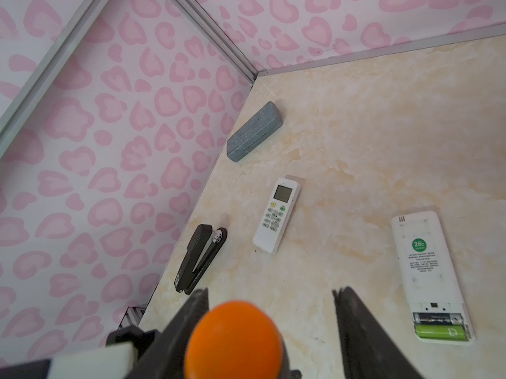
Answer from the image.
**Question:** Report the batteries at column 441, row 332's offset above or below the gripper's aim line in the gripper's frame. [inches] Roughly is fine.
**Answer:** 7 down

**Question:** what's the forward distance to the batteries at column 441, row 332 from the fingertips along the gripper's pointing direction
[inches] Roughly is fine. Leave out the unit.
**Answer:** 3

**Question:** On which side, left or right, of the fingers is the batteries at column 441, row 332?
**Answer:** right

